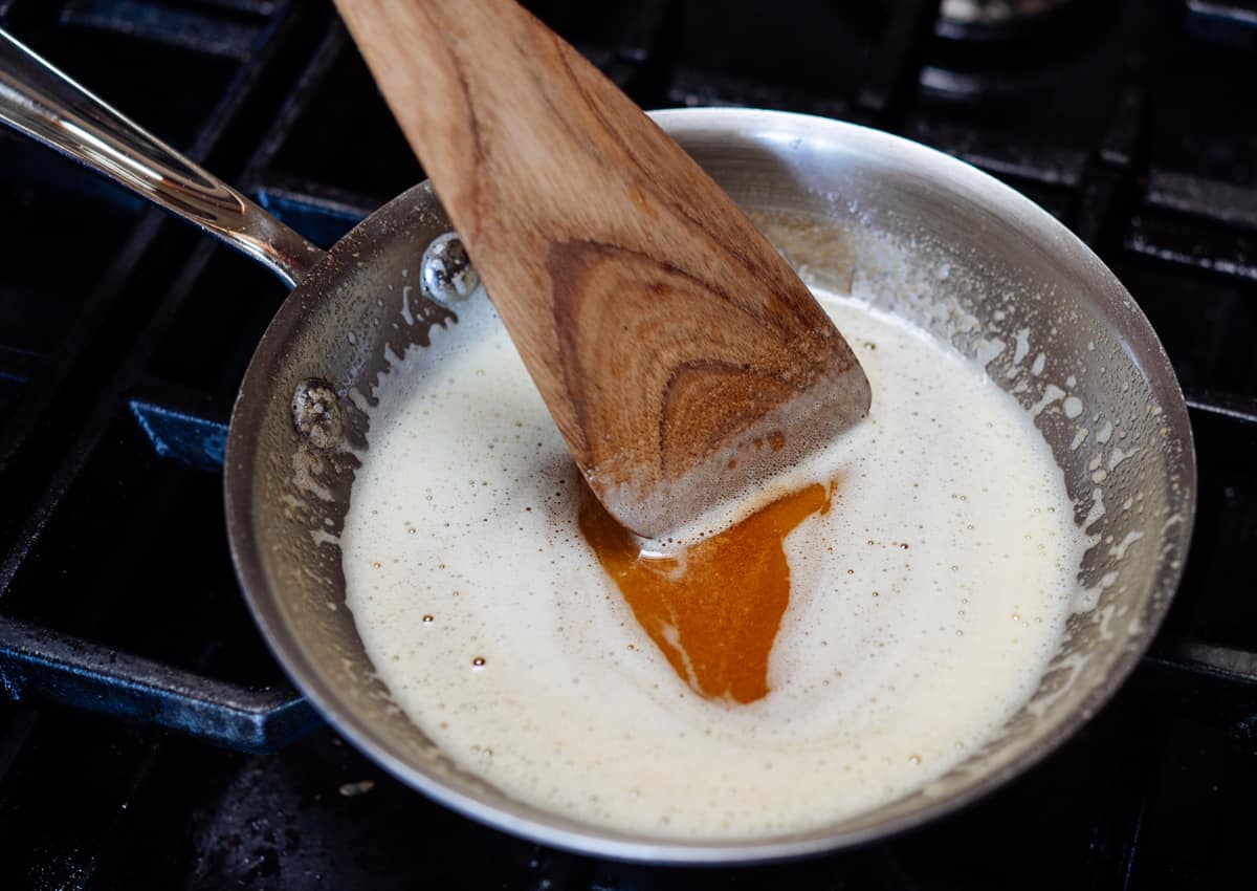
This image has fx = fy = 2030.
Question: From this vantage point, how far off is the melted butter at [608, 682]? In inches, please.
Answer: Its depth is about 17.1 in.

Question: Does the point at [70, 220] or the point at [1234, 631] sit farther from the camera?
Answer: The point at [70, 220] is the farther one.

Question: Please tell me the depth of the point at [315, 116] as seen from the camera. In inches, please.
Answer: About 21.3 in.

